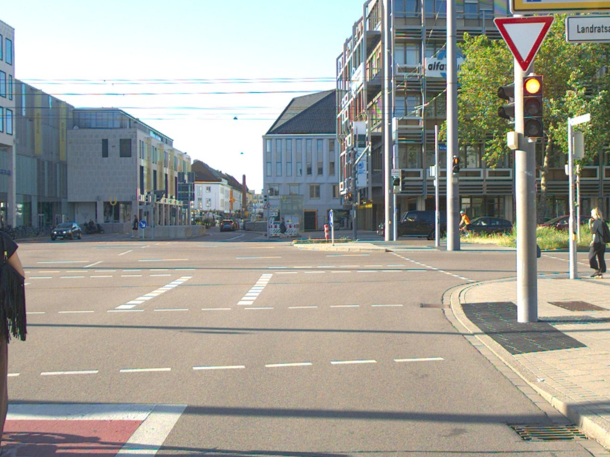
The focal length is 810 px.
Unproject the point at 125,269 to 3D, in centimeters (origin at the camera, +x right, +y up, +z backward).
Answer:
(-478, -105, -2200)

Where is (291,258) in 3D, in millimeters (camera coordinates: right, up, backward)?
(-416, -901, -25830)

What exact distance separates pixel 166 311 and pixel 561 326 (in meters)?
5.81

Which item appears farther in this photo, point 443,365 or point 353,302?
point 353,302

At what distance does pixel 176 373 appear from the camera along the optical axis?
7800 mm

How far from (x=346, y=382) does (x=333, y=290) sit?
8409 millimetres

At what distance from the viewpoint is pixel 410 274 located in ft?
64.9

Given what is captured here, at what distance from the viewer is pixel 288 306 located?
13286 millimetres

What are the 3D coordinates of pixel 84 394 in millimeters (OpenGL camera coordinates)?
(-1840, -1320, -6942)

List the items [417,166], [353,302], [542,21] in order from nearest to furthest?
[542,21], [353,302], [417,166]

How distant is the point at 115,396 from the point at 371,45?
2653 inches

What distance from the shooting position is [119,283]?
17.9 metres

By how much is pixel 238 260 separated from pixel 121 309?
40.3ft

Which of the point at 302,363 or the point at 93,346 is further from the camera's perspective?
the point at 93,346

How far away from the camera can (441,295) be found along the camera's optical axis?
14.8 metres

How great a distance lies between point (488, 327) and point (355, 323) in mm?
1799

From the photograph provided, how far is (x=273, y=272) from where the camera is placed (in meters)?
20.4

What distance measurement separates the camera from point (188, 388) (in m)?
7.17

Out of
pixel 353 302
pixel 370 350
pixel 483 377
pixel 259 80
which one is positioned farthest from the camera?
pixel 259 80

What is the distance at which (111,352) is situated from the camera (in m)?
8.93

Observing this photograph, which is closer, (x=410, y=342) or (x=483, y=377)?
(x=483, y=377)

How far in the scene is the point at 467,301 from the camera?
13857mm

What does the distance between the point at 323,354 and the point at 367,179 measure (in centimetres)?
5851
